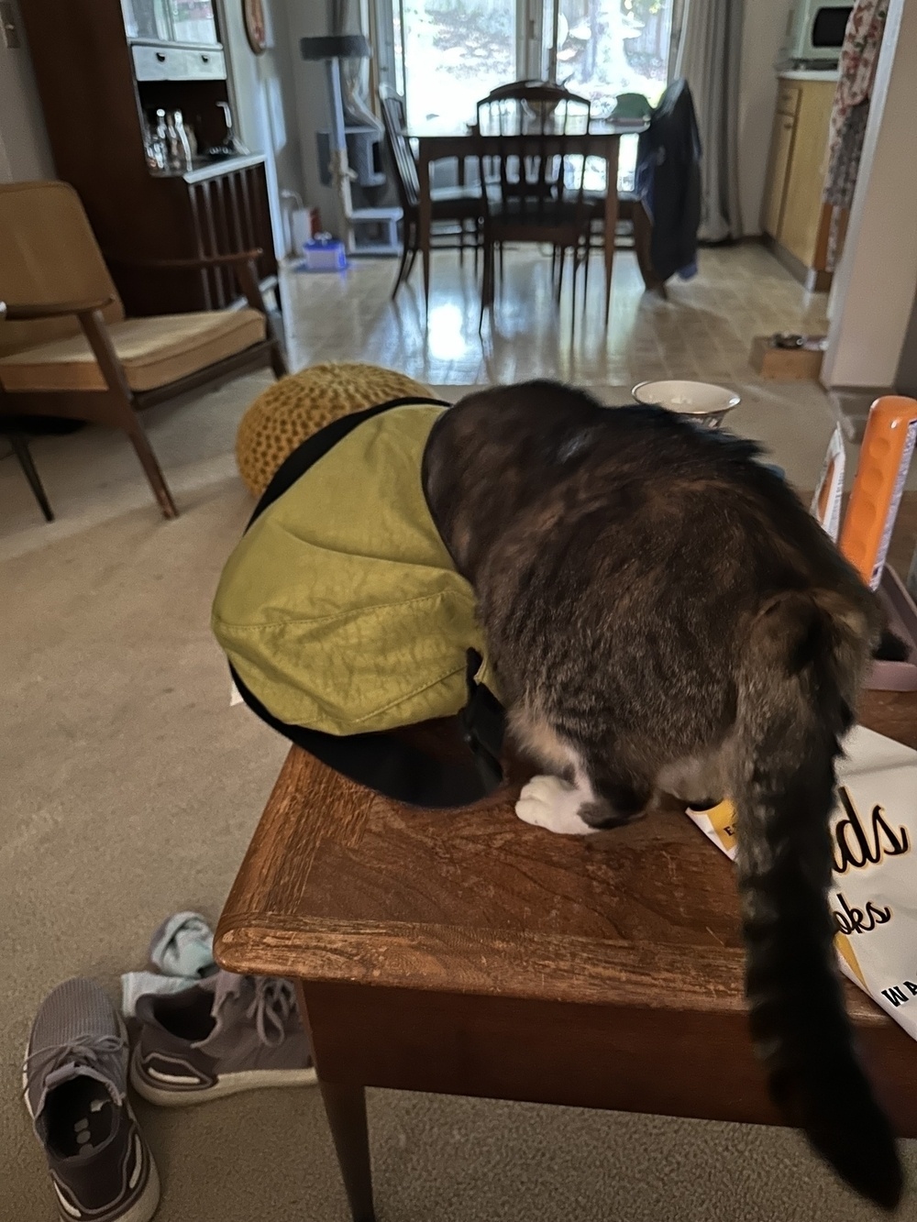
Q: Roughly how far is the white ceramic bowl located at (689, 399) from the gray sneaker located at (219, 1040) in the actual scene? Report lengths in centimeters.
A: approx 115 cm
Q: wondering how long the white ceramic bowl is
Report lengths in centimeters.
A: Maybe 16 cm.
